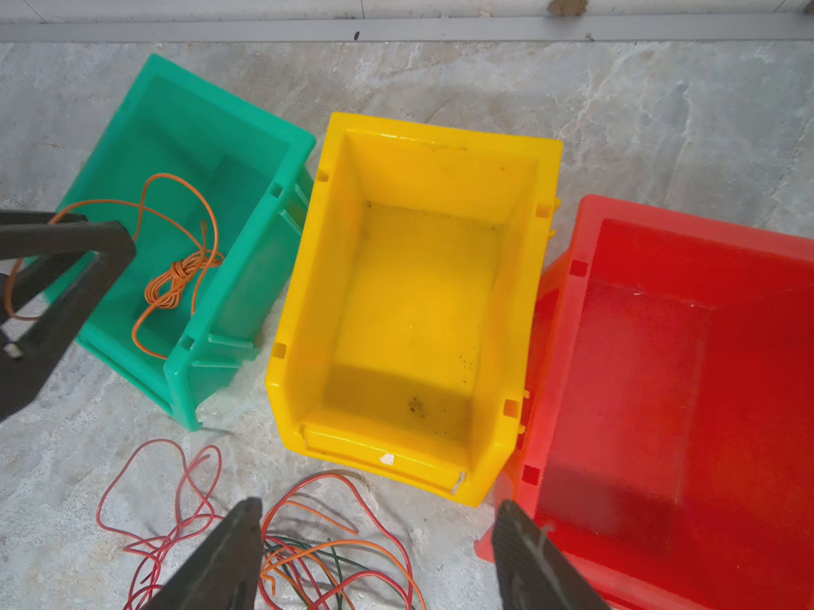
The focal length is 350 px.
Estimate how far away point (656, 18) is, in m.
0.28
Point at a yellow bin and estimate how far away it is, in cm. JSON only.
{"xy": [430, 162], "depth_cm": 19.8}
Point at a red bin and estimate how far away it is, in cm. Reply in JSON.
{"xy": [702, 254], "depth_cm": 16.9}
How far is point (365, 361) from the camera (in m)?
0.25
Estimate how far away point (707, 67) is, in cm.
24.7
